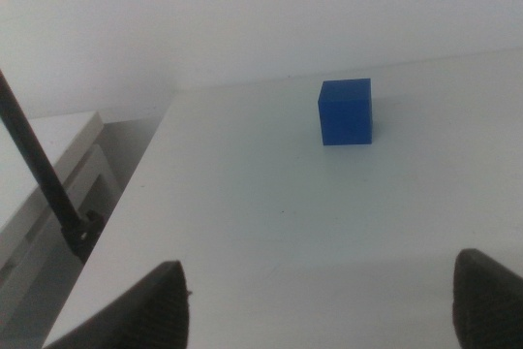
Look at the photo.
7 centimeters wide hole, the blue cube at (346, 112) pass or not Yes.
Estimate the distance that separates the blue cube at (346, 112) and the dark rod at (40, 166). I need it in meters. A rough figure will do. Approx. 0.29 meters.
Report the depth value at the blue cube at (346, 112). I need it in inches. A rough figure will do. Approx. 16 inches.
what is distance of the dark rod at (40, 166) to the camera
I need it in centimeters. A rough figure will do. Approx. 41 centimeters.
